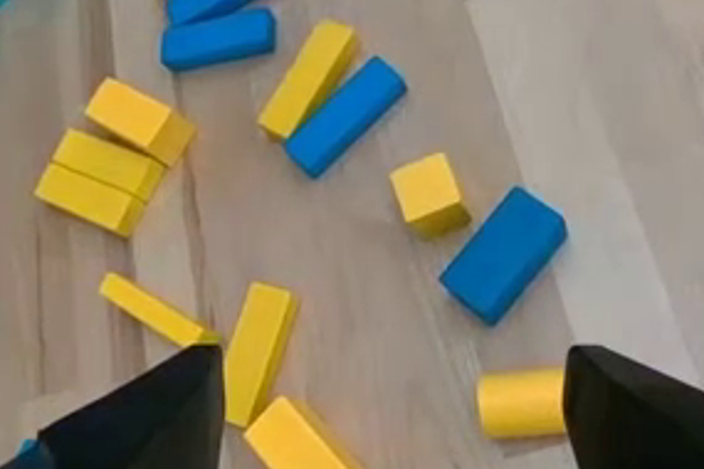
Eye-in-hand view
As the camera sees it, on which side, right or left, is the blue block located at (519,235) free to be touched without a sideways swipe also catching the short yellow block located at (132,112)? right
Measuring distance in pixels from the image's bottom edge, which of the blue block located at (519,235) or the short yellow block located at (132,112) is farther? the short yellow block
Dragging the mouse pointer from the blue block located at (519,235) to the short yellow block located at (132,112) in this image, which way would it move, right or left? left
